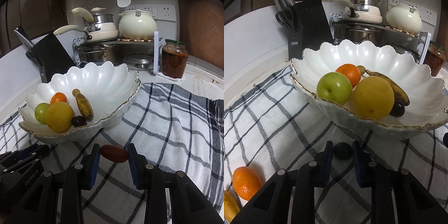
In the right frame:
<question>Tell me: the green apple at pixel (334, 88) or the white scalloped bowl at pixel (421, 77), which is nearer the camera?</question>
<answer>green apple</answer>
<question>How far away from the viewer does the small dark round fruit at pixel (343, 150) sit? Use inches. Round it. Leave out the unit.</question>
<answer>4</answer>
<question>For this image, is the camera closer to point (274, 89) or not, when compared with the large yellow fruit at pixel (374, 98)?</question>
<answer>no</answer>
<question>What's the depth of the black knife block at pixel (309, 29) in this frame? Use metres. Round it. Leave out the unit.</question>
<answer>0.24</answer>
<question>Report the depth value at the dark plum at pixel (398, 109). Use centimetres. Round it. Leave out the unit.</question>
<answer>13</answer>
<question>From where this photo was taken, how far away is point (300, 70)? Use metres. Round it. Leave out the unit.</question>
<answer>0.15</answer>
